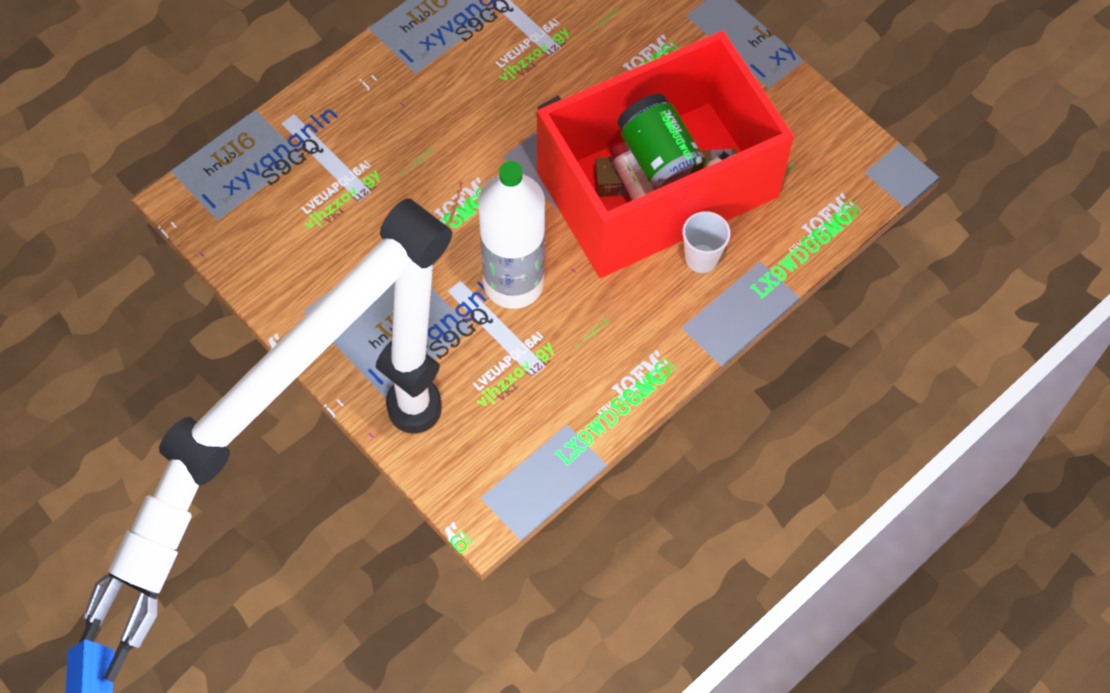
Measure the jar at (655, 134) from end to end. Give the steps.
Actual size ~ 12.7 cm
Endpoints: (636, 101), (681, 178)
Size in pixels = sqrt((681 - 636)**2 + (178 - 101)**2) = 89 px
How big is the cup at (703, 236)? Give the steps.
Actual size ~ 8.3 cm
Endpoints: (689, 266), (715, 214)
Size in pixels = sqrt((715 - 689)**2 + (266 - 214)**2) = 58 px
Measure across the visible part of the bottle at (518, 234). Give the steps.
Actual size ~ 8.5 cm
Endpoints: (480, 234), (544, 234)
Size in pixels = 544 - 480 = 64 px
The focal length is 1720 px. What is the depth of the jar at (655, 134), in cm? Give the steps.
Depth = focal length * actual size / size in pixels = 1720 * 12.7 / 89 = 245.4 cm
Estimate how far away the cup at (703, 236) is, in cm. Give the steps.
Depth = focal length * actual size / size in pixels = 1720 * 8.3 / 58 = 246.1 cm
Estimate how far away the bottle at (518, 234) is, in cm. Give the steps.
Depth = focal length * actual size / size in pixels = 1720 * 8.5 / 64 = 228.4 cm
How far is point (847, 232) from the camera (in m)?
2.520
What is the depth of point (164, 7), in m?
3.415
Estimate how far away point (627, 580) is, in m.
2.927
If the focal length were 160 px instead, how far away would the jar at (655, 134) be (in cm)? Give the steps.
Depth = focal length * actual size / size in pixels = 160 * 12.7 / 89 = 22.8 cm
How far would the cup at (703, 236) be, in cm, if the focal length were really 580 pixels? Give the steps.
Depth = focal length * actual size / size in pixels = 580 * 8.3 / 58 = 83.0 cm
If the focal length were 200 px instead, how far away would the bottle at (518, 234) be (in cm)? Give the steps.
Depth = focal length * actual size / size in pixels = 200 * 8.5 / 64 = 26.6 cm
